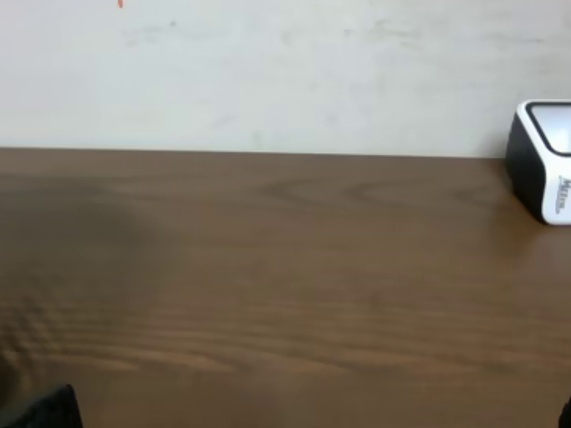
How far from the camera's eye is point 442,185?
1.755ft

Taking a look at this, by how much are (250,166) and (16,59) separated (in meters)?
0.276

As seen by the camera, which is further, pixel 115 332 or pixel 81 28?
pixel 81 28

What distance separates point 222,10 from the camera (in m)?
0.534

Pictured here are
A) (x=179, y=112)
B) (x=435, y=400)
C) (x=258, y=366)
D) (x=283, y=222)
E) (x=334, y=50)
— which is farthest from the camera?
(x=179, y=112)

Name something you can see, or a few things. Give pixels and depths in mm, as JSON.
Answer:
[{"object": "scanner", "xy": [568, 183], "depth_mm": 444}]

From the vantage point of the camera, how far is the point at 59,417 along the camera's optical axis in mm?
91

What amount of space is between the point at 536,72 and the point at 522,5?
0.075 m

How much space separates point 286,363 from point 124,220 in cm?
22.8

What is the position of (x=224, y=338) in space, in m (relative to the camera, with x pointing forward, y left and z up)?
(0.337, 0.040, -0.084)

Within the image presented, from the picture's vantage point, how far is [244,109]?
583 mm

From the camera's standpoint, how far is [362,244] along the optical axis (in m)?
0.437

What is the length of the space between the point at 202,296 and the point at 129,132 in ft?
0.988

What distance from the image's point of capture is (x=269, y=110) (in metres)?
0.583

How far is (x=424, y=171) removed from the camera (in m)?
0.566

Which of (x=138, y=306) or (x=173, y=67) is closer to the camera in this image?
(x=138, y=306)

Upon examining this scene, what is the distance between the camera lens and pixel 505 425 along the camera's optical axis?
0.275 meters

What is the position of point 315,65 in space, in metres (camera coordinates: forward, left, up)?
(0.556, -0.034, 0.161)
